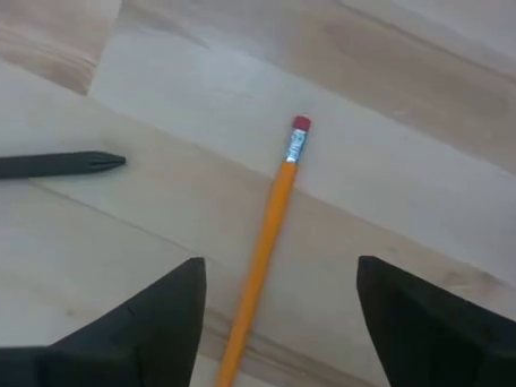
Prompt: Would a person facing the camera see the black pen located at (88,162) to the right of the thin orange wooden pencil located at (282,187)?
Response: yes

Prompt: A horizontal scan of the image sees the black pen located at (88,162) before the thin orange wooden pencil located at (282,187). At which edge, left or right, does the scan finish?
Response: right

